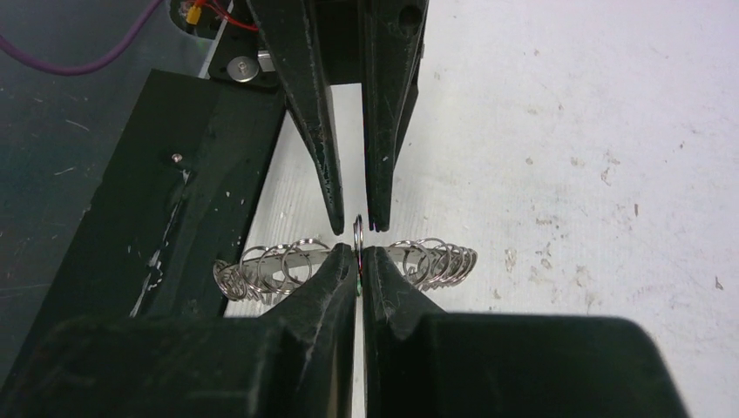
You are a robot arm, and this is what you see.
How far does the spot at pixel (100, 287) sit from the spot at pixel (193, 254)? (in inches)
Roughly 2.9 in in a straight line.
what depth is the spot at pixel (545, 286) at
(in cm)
32.5 cm.
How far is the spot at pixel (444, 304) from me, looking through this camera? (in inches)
Approximately 12.3 in.
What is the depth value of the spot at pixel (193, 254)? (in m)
Roughly 0.311 m.
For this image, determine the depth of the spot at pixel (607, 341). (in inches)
That's 1.3 in.
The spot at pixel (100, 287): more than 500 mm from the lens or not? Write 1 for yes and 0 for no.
0
